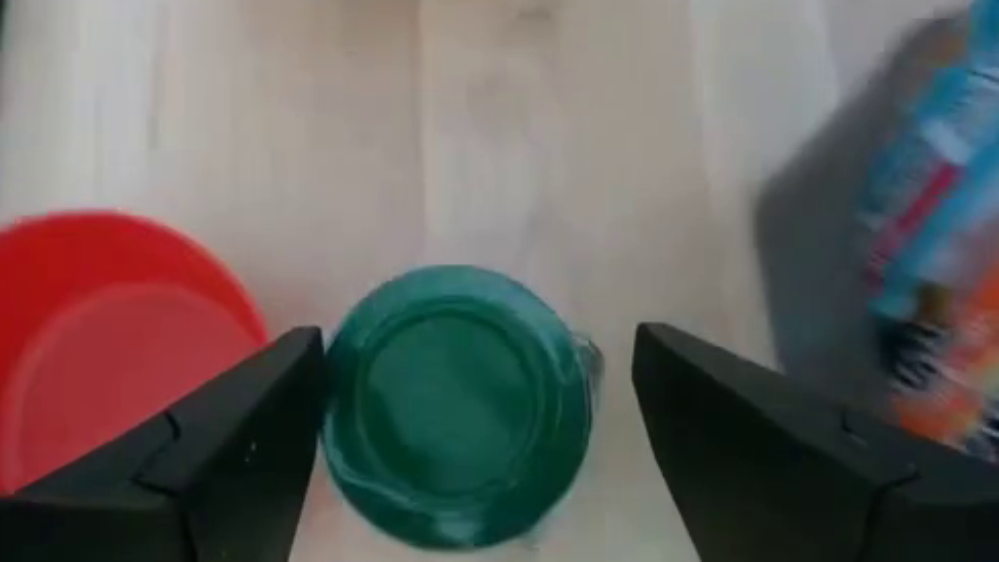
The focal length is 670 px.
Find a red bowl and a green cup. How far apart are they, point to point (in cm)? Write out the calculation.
Red bowl: pixel (40, 366), depth ≈ 20.0 cm
Green cup: pixel (456, 403), depth ≈ 9.8 cm
Difference in the image plane ≈ 12.1 cm
Depth difference = 20.0 - 9.8 = 10.2 cm
Straight-line distance = √(difference in the image plane² + depth difference²) = √(12.1² + 10.2²) = 15.8 cm
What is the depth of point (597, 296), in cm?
20.5
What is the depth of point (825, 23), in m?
0.220
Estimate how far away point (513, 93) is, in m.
0.217
